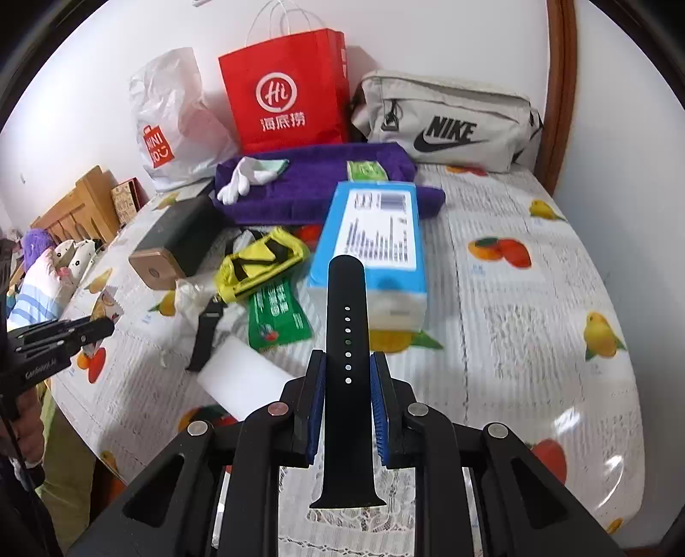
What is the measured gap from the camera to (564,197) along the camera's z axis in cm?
44.7

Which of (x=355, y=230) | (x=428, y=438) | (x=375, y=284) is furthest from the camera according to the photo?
(x=355, y=230)

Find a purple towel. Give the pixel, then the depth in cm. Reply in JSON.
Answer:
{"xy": [317, 180], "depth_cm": 40.8}

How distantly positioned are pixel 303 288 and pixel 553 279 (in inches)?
11.30

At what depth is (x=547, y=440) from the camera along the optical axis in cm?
13.9

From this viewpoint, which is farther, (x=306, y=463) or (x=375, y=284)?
(x=375, y=284)

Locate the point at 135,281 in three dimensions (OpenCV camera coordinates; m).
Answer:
(-0.321, -0.015, 0.303)

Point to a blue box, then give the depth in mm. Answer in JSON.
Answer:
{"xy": [377, 240], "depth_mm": 213}

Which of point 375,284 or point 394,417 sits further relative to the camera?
point 375,284

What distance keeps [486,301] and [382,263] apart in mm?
118

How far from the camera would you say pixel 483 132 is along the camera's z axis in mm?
365

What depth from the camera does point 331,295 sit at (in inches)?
5.38

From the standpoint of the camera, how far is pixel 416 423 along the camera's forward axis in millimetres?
69

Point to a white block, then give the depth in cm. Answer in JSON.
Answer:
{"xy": [244, 377], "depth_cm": 17.1}

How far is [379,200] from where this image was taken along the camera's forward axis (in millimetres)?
251

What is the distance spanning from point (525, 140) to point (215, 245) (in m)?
0.592

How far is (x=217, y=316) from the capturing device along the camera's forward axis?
9.47 inches

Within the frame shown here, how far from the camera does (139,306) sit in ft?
0.880

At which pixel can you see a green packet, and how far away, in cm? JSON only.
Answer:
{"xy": [276, 317], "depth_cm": 23.8}

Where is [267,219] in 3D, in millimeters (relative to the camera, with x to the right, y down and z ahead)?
(-106, -96, 330)

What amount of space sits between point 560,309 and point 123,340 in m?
0.510

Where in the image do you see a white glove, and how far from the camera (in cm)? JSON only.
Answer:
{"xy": [240, 182], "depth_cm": 37.0}

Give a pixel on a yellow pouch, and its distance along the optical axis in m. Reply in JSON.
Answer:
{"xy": [261, 262], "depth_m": 0.271}
